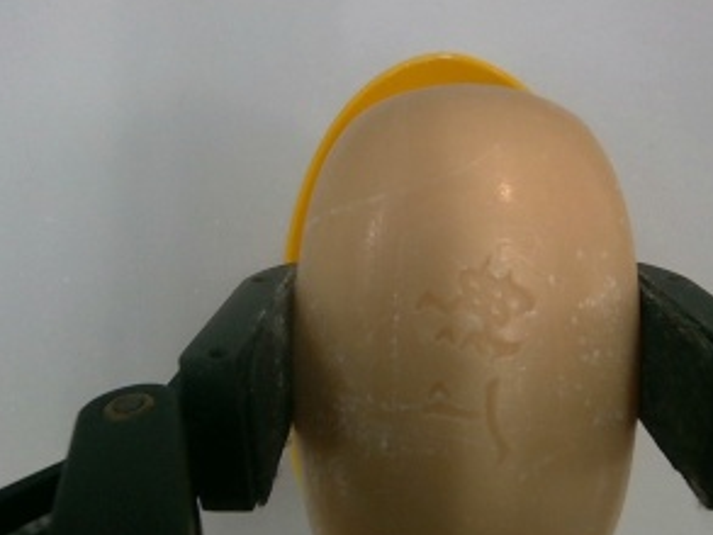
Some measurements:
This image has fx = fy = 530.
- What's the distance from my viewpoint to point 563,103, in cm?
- 16.9cm
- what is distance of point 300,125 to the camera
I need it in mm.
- 173mm
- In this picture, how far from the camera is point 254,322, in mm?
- 76mm
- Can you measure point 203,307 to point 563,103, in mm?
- 133mm
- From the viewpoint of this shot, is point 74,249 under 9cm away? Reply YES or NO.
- NO
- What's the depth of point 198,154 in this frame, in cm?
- 17.4cm
